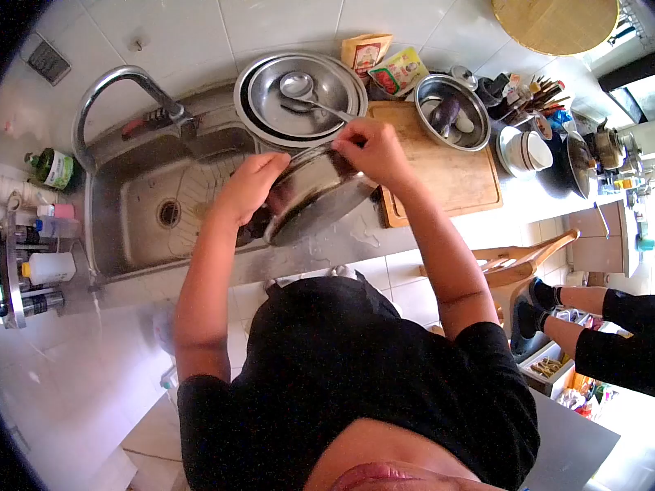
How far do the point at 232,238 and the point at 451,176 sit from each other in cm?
56.0

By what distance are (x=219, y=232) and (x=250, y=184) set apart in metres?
0.070

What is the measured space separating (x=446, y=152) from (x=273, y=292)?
559mm

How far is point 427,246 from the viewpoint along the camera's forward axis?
336 mm

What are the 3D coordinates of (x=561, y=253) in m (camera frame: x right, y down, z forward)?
(2.149, 0.050, 1.556)

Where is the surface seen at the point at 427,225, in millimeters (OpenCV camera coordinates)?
(133, -28, 315)

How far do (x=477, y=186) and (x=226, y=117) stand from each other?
0.711 meters

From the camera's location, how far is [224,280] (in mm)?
321

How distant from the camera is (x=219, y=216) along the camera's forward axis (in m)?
0.285

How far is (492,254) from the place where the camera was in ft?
4.163

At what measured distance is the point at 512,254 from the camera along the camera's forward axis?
43.83 inches

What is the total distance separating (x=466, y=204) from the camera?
1.937 ft

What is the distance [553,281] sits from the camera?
1.637 meters

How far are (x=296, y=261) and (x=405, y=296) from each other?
41.94 inches

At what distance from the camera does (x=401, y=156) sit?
29.3 cm

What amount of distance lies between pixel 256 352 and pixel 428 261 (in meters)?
0.357

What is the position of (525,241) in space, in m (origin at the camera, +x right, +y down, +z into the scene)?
(1.649, -0.048, 1.615)

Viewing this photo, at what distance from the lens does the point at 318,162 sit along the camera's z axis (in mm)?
332
